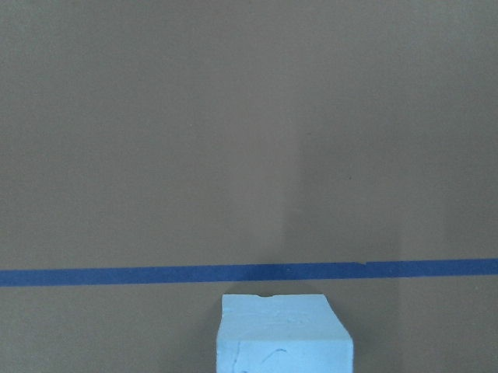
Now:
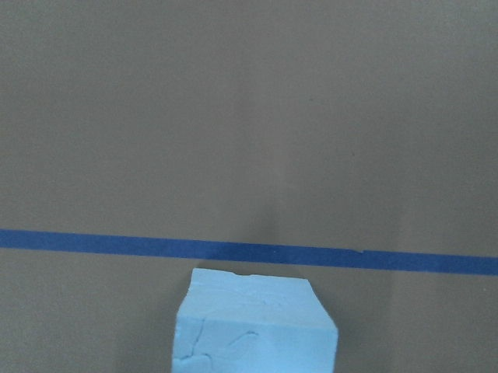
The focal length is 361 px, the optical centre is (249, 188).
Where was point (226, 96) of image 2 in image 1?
[234, 137]
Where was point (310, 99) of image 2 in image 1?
[308, 133]
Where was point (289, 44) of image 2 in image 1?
[285, 87]
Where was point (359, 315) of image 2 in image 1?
[368, 319]
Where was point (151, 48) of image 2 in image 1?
[165, 101]
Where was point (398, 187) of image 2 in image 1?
[393, 204]
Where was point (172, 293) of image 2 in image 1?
[200, 314]
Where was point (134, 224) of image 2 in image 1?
[162, 255]
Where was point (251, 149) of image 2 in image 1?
[260, 181]
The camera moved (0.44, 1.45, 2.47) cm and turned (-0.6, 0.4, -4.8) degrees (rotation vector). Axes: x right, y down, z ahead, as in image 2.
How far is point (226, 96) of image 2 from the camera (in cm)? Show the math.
Match in image 1: (234, 137)
Lens distortion: small
With the camera's turn undone = (234, 137) rotated by (0.6, -0.4, 4.8) degrees = (236, 132)
Disparity in y = 132 - 96 = 36 px
Pixels from centre = 132 - 188 = -56 px
Depth = (focal length * move down - pixels from centre * move ahead) / disparity = (361 * 1.45 - (-56) * 2.47) / 36 = (523.45 - (-138.32)) / 36 = 661.77 / 36 = 18.4 cm
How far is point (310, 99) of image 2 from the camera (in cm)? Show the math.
Match in image 1: (308, 133)
Lens distortion: small
With the camera's turn undone = (308, 133) rotated by (0.6, -0.4, 4.8) degrees = (310, 134)
Disparity in y = 134 - 99 = 35 px
Pixels from centre = 134 - 188 = -54 px
Depth = (focal length * move down - pixels from centre * move ahead) / disparity = (361 * 1.45 - (-54) * 2.47) / 35 = (523.45 - (-133.38)) / 35 = 656.83 / 35 = 18.8 cm
